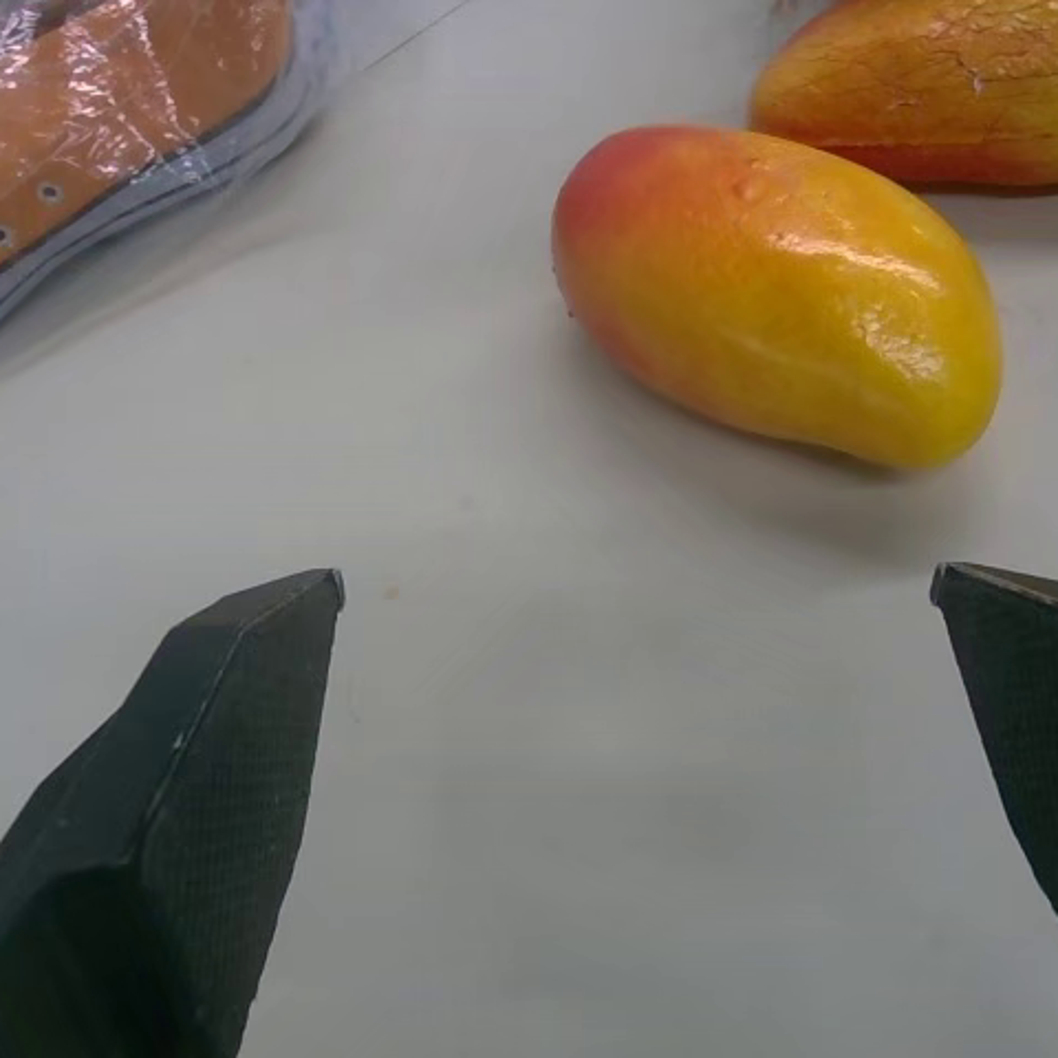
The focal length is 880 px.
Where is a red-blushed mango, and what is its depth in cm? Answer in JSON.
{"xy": [768, 281], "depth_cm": 15.9}
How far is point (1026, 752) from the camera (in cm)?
8.5
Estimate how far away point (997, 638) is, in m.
0.090
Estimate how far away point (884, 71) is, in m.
0.196
